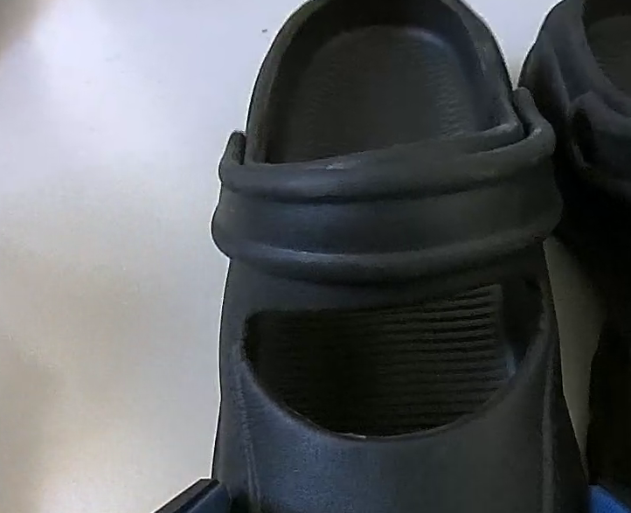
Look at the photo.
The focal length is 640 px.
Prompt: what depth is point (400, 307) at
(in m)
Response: About 0.120 m from the camera.

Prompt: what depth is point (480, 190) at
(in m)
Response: About 0.112 m from the camera.

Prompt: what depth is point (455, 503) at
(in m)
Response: About 0.099 m from the camera.

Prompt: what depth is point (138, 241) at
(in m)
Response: About 0.268 m from the camera.

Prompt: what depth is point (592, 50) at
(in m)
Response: About 0.201 m from the camera.

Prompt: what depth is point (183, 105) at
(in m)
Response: About 0.297 m from the camera.

